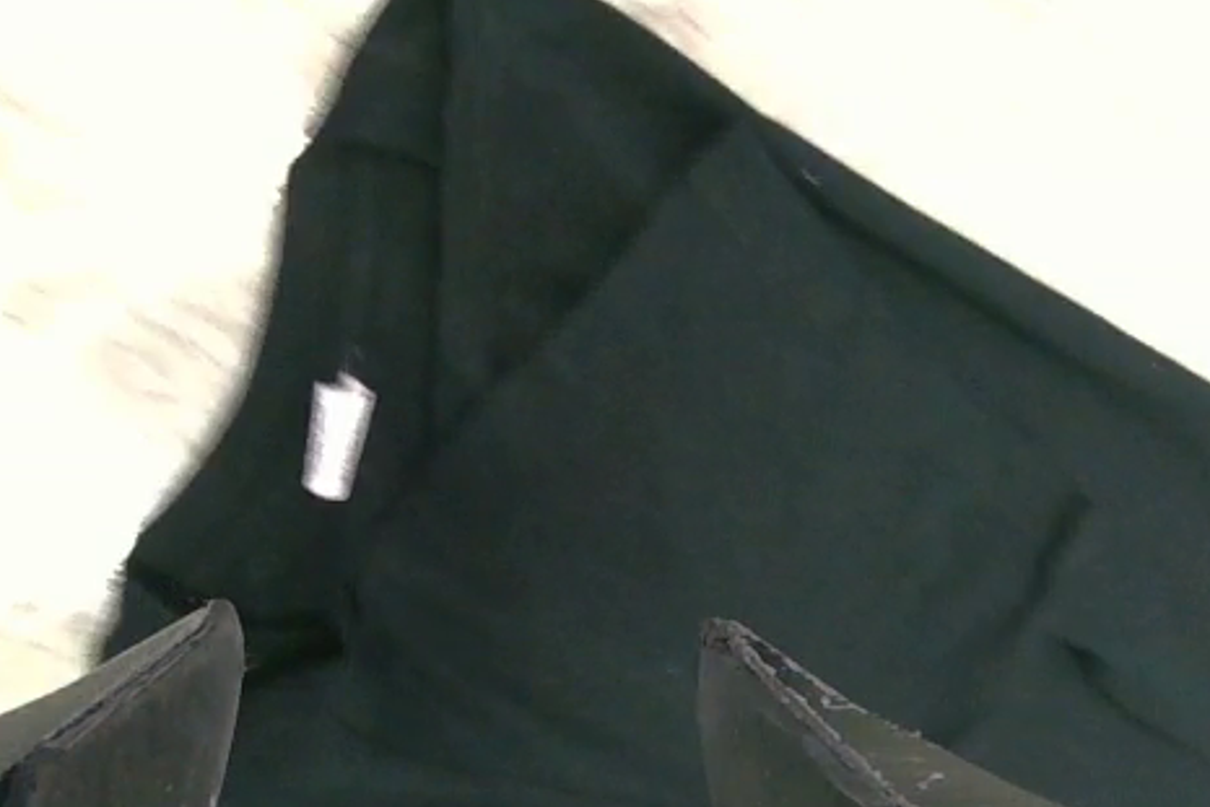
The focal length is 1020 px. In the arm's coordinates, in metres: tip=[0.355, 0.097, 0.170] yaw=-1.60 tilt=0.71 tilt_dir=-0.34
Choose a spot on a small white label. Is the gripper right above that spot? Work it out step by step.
Small white label: at (341, 413)
Spot straight below the gripper: (352, 469)
Gap right in the image ~ -0.003 m
Gap up in the image ~ 0.017 m
Image right, in the arm's axes = (cos(yaw), sin(yaw)) = (cos(-1.60), sin(-1.60)) = (-0.029, -1.000)
Image up, in the arm's axes = (-sin(yaw), cos(yaw)) = (1.000, -0.029)
Move = gap right * image right + gap up * image up = -0.003 * (-0.029, -1.000) + 0.017 * (1.000, -0.029) = (0.017, 0.003) m
Target = tip + move = (0.355, 0.097) + (0.017, 0.003) = (0.372, 0.100) m
Distance to move = sqrt(0.017**2 + 0.003**2) = 0.017 m
Lined up (within 0.02 m)? 0.017 < 0.02, so yes
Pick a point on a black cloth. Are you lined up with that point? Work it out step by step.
Black cloth: at (694, 382)
Spot straight below the gripper: (352, 469)
Gap right in the image ~ 0.104 m
Gap up in the image ~ 0.025 m
Image right, in the arm's axes = (cos(yaw), sin(yaw)) = (cos(-1.60), sin(-1.60)) = (-0.029, -1.000)
Image up, in the arm's axes = (-sin(yaw), cos(yaw)) = (1.000, -0.029)
Move = gap right * image right + gap up * image up = 0.104 * (-0.029, -1.000) + 0.025 * (1.000, -0.029) = (0.022, -0.105) m
Target = tip + move = (0.355, 0.097) + (0.022, -0.105) = (0.377, -0.008) m
Distance to move = sqrt(0.022**2 + (-0.105)**2) = 0.107 m
Lined up (within 0.02 m)? 0.107 >= 0.02, so no
